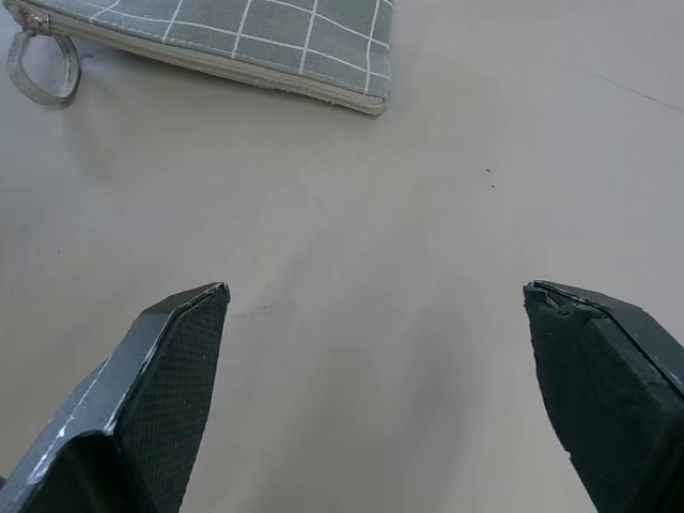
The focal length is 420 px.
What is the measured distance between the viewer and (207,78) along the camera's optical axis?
0.885 feet

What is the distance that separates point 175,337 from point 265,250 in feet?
0.433

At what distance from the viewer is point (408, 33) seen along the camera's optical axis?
12.89 inches

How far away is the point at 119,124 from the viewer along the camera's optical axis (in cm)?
24.1

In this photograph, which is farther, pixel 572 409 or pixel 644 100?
pixel 644 100

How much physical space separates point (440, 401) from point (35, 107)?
26.8cm

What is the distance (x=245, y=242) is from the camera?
0.670 feet

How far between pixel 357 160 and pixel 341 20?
0.110 m

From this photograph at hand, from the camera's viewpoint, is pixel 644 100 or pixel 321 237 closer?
pixel 321 237

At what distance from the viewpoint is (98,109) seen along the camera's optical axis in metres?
0.245

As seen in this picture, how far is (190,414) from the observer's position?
0.077 m

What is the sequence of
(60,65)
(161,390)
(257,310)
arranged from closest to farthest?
(161,390) → (257,310) → (60,65)

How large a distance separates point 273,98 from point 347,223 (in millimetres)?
107

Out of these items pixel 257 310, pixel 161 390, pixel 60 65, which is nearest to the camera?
pixel 161 390

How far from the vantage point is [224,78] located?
0.888 ft

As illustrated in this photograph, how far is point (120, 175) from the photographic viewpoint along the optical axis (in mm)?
220

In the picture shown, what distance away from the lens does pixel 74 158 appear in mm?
223

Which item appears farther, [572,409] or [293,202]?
[293,202]

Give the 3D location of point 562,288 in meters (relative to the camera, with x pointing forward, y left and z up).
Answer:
(0.091, -0.049, -0.007)

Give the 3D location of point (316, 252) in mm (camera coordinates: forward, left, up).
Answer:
(205, 9, 2)

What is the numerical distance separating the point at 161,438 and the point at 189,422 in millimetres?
12

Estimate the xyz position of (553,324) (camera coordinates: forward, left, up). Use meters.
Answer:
(0.087, -0.045, -0.014)

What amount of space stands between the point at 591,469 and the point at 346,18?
0.293 metres
